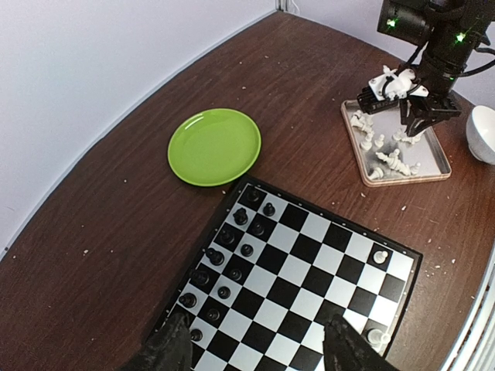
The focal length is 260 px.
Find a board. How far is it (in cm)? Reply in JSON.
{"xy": [310, 270], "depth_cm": 30.8}
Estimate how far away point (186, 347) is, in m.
0.087
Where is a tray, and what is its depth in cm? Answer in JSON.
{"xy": [427, 152], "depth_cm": 38.2}
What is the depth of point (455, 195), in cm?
34.6
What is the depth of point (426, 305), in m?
0.283
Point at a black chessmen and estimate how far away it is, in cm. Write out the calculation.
Pixel: (215, 256)
Endpoints: (207, 249), (221, 263)
Size in pixels = sqrt((221 - 207)**2 + (263 - 249)**2) = 20 px
True size ~ 2.6 cm
Distance = focal length * true size / size in pixels = 260 * 2.6 / 20 = 33.8 cm
